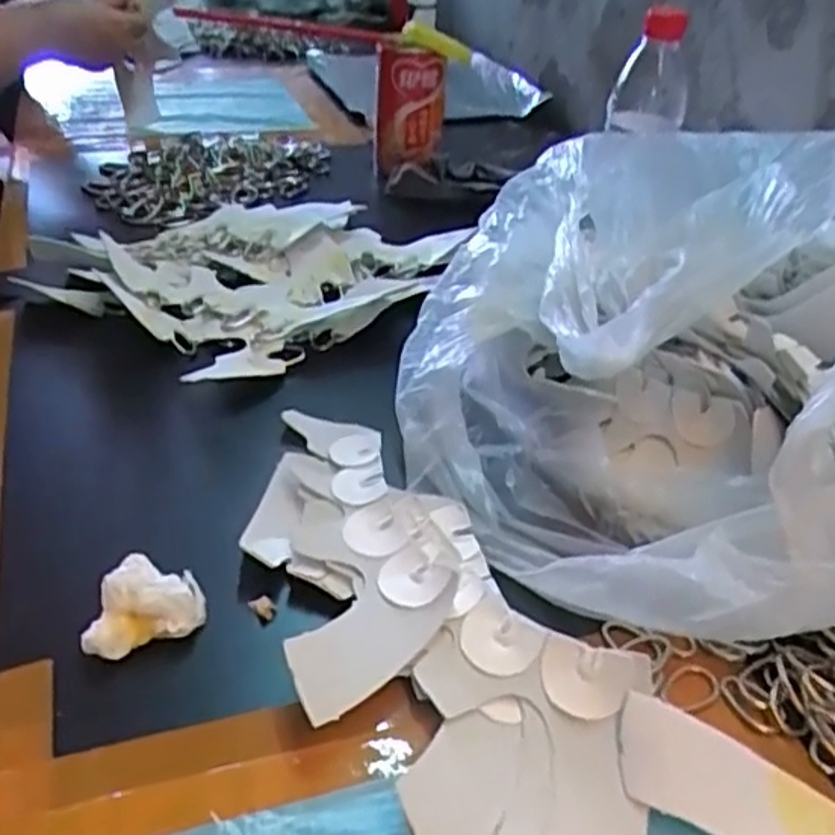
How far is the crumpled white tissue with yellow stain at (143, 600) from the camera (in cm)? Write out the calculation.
Edges: (91, 622), (205, 622)
Actual size ≈ 4.9 cm
Size in pixels = 205 - 91 = 114 px
Focal length ≈ 850 px
Depth = focal length * actual size / size in pixels = 850 * 4.9 / 114 = 36.5 cm
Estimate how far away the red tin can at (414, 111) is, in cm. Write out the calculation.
Edges: (391, 44), (385, 179)
Actual size ≈ 12.9 cm
Size in pixels = sqrt((391 - 385)^2 + (179 - 44)^2) = 135 px
Depth = focal length * actual size / size in pixels = 850 * 12.9 / 135 = 81.2 cm
